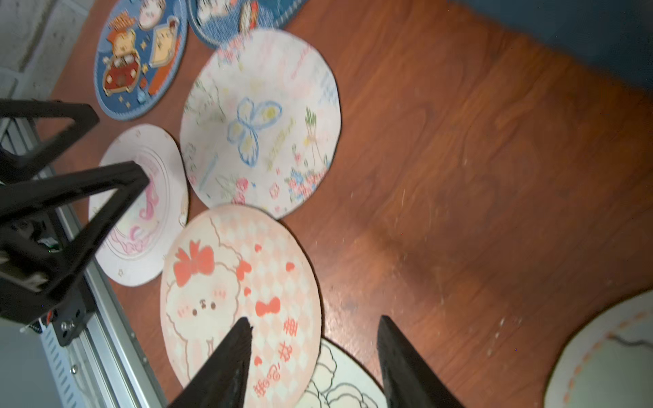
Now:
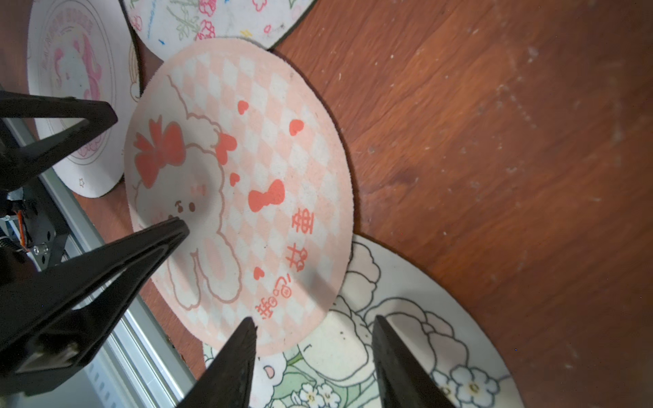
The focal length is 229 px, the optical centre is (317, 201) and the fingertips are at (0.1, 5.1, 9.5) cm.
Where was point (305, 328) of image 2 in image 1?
[287, 404]
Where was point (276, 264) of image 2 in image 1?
[271, 355]
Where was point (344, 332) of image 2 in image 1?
[313, 407]
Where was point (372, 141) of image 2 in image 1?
[332, 283]
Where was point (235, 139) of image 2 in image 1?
[251, 266]
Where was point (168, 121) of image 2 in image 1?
[204, 244]
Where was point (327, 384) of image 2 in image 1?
out of view
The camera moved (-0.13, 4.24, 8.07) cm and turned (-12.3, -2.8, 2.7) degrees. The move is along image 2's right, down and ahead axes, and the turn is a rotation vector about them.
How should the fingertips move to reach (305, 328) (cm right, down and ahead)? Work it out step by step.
Match in image 1: (287, 404)
Lens distortion: small
Corrected for the turn = (287, 404) rotated by (12.3, 2.8, -2.7) degrees = (309, 329)
Disparity in x = 309 − 305 = 4 px, too small to triangulate
Depth by eye ≈ 12.5 cm
Right of the camera ≈ -0.6 cm
Down from the camera ≈ 6.5 cm
Offset = (right, down, depth) − fingertips = (-0.6, 6.5, 12.5) − (0.1, 5.1, 9.5) = (-0.7, 1.4, 3.0) cm
If I closed now, would that point be between the fingertips? no
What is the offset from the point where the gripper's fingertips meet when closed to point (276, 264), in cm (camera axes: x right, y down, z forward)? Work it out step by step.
Match in image 1: (271, 355)
Lens distortion: small, but non-square pixels can throw off triangulation
Depth by eye ≈ 12.7 cm
Right of the camera ≈ -2.3 cm
Down from the camera ≈ 3.3 cm
Offset = (right, down, depth) − fingertips = (-2.3, 3.3, 12.7) − (0.1, 5.1, 9.5) = (-2.4, -1.8, 3.2) cm
If I closed now, would that point be between the fingertips? no
